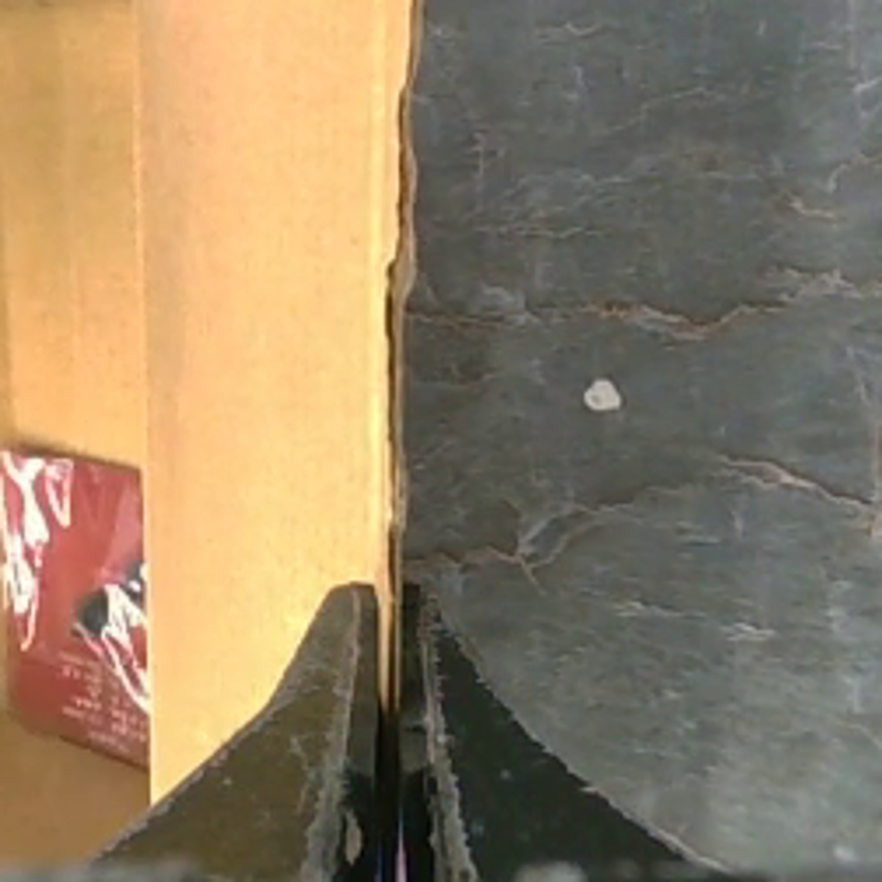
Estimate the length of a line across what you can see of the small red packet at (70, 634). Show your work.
Actual size ≈ 6.8 cm
Edges: (61, 456), (77, 742)
Size in the image = √((77 − 61)² + (742 − 456)²) = 286 px
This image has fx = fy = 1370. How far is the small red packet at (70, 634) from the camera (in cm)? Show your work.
Distance from the camera = focal length × actual size / size in the image = 1370 × 6.8 / 286 = 32.6 cm
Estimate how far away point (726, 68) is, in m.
0.247
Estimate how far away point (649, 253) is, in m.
0.256
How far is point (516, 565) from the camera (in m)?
0.271
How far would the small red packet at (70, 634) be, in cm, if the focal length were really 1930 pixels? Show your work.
Distance from the camera = focal length × actual size / size in the image = 1930 × 6.8 / 286 = 45.9 cm
